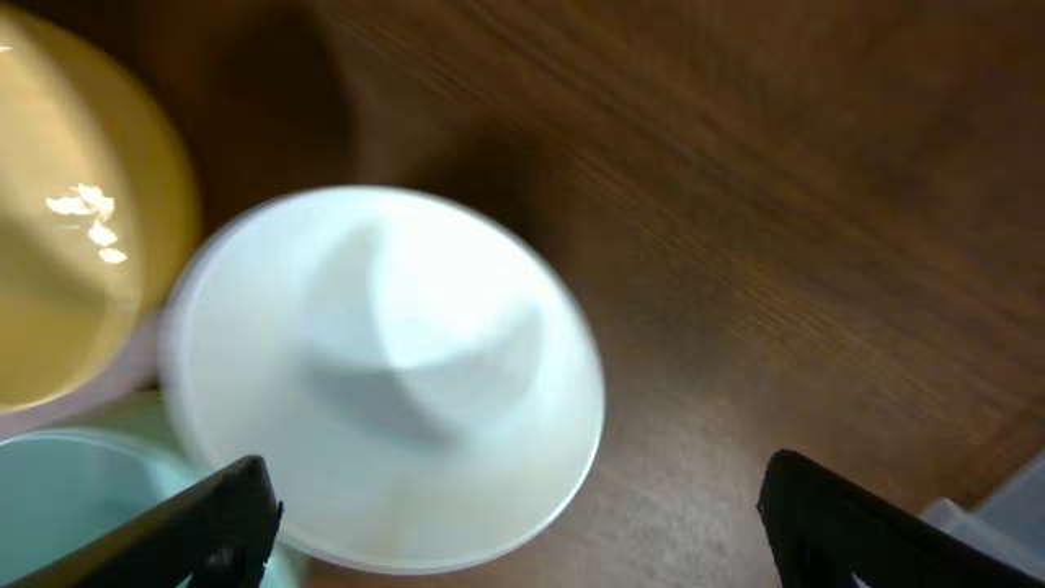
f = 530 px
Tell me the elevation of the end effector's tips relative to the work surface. 4 inches
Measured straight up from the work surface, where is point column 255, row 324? 1 inch
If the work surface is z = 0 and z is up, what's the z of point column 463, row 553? 2 inches
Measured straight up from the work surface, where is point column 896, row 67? 0 inches
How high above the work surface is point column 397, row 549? 2 inches
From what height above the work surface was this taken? 7 inches
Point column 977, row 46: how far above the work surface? 0 inches
